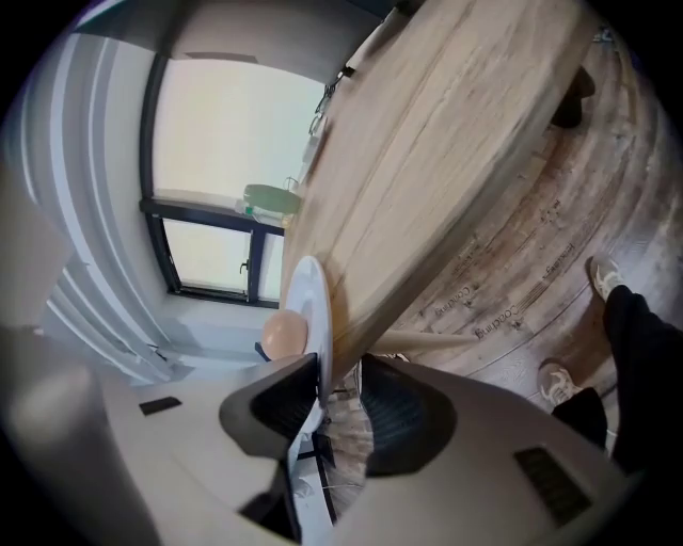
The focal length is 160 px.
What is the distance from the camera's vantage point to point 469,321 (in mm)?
576

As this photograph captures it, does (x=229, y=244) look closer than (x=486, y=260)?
No

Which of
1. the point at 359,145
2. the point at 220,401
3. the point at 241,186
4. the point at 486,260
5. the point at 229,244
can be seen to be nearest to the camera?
the point at 220,401

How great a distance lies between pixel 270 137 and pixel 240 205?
630 mm

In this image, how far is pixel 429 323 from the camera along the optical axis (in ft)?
2.460

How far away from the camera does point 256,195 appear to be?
30.4 centimetres

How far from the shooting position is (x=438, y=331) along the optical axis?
2.301 feet

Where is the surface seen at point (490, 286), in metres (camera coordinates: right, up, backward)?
(0.599, -0.042, -0.516)

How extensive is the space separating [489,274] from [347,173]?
2.373 feet

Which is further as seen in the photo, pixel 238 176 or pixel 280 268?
pixel 280 268

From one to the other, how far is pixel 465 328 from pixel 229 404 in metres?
0.813

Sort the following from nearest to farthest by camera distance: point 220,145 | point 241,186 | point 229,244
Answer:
1. point 220,145
2. point 241,186
3. point 229,244

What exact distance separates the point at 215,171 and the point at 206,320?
1.225 metres

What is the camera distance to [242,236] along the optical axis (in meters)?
1.046

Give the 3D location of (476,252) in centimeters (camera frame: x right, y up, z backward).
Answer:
(58.8, 10.4, -58.3)

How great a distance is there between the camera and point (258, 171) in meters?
0.780

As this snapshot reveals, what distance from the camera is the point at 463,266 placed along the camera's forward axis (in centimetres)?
63.1

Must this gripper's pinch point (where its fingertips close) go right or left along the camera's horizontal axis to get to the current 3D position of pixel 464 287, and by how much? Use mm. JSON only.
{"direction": "right", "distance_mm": 553}

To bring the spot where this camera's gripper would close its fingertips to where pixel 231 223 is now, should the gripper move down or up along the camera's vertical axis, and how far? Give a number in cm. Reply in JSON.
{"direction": "up", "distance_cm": 39.0}

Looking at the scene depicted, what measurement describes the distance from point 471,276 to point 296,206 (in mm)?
732

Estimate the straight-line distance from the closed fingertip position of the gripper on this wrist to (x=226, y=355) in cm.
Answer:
217.8

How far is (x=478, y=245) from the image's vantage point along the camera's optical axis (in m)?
0.575

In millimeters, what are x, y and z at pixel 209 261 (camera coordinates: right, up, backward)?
(-1085, 117, -1106)

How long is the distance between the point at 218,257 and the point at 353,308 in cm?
142.4

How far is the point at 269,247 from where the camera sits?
113.2cm

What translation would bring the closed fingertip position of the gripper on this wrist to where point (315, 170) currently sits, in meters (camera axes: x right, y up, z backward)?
(-0.040, 0.242, -0.149)

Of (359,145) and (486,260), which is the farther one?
(486,260)
